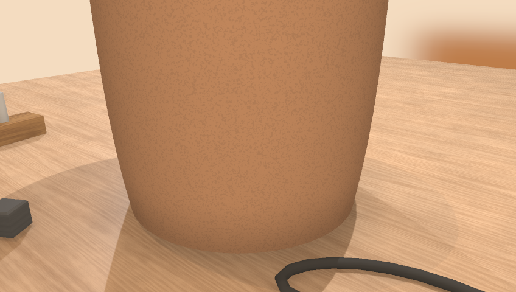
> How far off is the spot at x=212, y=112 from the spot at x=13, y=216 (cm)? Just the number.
16.9
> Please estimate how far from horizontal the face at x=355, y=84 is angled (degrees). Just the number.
88
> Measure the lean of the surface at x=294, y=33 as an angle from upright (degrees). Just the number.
1
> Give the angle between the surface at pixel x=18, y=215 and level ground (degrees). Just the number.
90
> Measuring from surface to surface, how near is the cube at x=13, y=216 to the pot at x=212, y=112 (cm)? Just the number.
6.7
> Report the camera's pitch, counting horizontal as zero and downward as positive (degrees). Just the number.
21
